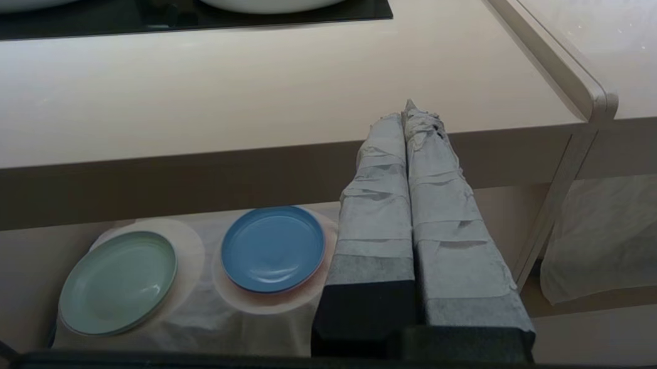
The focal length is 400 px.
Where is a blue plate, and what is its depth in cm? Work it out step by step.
Location: (272, 245)
Opposite edges: (220, 253), (324, 246)
Span in pixels = √((324 - 220)² + (253 - 246)²) = 104 px
Real span ≈ 19.0 cm
Depth = focal length × real span / span in pixels = 400 × 19.0 / 104 = 73.1 cm
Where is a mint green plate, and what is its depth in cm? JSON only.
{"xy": [116, 286], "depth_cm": 70.6}
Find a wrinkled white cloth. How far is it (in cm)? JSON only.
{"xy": [652, 230], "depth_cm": 75.7}
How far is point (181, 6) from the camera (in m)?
0.62
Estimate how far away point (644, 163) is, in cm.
47.0
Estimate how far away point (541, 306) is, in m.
0.77
